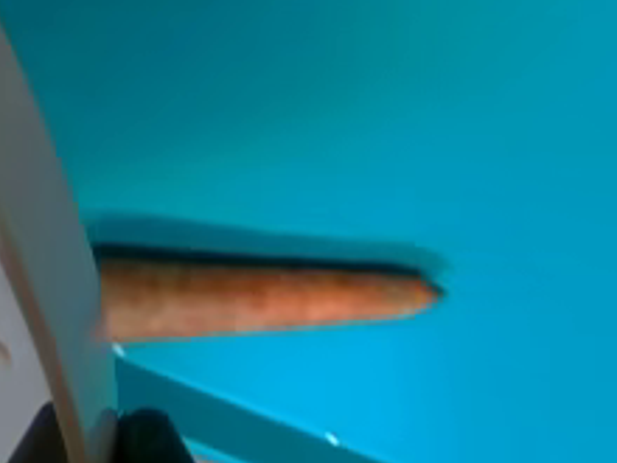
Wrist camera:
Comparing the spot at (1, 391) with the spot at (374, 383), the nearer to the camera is the spot at (1, 391).
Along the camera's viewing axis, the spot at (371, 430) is 13.3 inches out.
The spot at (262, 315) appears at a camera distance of 11.6 inches.
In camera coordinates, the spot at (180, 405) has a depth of 12.9 inches.
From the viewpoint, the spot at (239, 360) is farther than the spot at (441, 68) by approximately 2.0 inches.
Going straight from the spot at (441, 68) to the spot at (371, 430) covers 5.2 inches.
